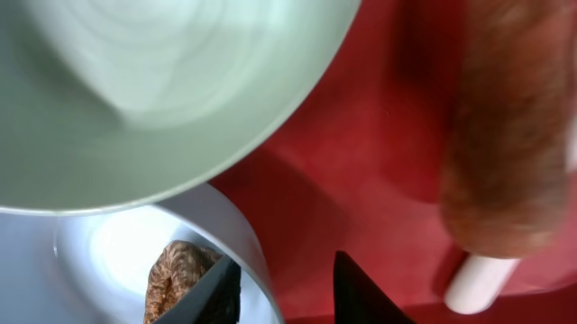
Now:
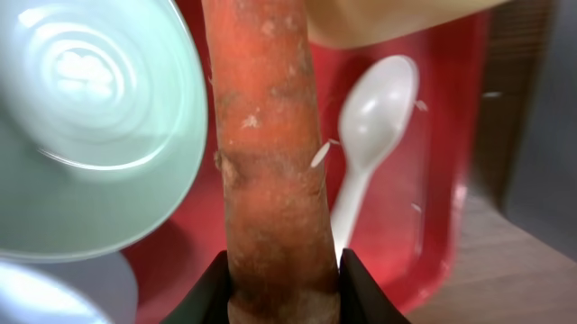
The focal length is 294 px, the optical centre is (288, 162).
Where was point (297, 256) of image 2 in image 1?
moved
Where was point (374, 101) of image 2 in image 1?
out of view
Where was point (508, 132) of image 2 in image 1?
out of view
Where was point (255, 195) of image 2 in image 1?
moved
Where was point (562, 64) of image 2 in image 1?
out of view
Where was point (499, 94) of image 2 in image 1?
out of view
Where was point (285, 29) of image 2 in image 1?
out of view
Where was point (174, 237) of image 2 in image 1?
[308, 192]
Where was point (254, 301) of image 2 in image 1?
moved
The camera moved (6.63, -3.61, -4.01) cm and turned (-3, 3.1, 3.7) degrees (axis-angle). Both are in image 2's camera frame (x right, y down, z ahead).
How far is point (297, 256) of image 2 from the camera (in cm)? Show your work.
Same point in image 1: it moved, so can't triangulate
Depth by eye ≈ 7.6 cm
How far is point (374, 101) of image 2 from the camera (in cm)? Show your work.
Same point in image 1: out of view, so can't triangulate
Depth by eye ≈ 13.2 cm
